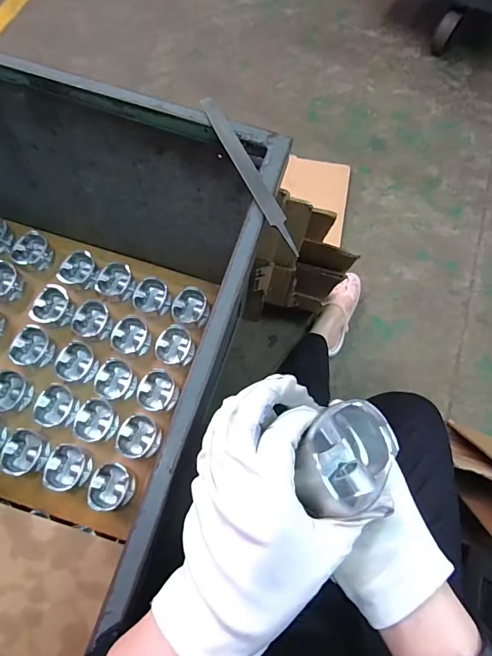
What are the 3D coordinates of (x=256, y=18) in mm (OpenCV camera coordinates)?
(41, -1184, 1553)

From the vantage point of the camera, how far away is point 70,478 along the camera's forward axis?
716mm

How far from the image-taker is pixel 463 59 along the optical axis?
1.526 metres

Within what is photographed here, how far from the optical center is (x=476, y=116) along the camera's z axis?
148.3 cm

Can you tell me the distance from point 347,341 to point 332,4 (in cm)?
146.9

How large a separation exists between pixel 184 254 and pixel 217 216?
162mm

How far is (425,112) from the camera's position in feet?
4.614

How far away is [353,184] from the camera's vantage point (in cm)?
132.9

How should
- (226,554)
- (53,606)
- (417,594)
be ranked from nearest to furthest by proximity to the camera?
1. (226,554)
2. (417,594)
3. (53,606)

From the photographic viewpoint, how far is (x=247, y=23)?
1547 mm

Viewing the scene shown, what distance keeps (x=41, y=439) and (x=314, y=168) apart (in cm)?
108.1

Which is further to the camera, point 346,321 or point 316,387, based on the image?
point 346,321

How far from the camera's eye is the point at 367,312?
1.192 meters

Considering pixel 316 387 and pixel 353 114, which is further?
pixel 353 114

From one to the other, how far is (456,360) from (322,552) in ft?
3.448

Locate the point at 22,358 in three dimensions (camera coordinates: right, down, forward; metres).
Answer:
(-0.424, 0.058, 0.769)

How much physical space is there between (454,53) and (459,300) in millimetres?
1011

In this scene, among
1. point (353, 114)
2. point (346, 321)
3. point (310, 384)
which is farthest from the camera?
point (353, 114)

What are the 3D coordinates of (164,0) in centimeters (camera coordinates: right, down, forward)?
(-30.6, -122.4, 151.7)

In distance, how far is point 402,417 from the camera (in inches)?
24.70

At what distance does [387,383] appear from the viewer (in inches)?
43.47

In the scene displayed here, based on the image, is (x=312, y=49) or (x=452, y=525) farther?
(x=312, y=49)

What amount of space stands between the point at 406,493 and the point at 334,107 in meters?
1.409
